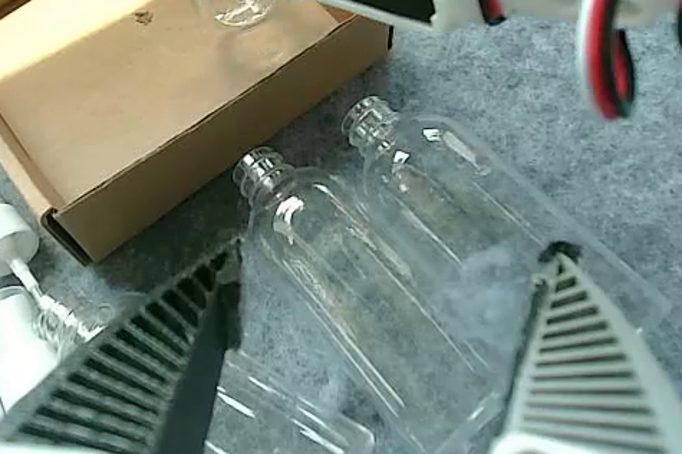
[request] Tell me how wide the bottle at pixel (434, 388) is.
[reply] Somewhere near 0.036 meters.
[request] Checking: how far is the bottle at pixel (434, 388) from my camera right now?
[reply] 0.204 meters or so.
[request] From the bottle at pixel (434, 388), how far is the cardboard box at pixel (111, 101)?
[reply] Around 0.170 meters.
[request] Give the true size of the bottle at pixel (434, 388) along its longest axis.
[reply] 0.117 meters or so.
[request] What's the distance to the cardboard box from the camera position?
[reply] Maybe 0.277 meters.
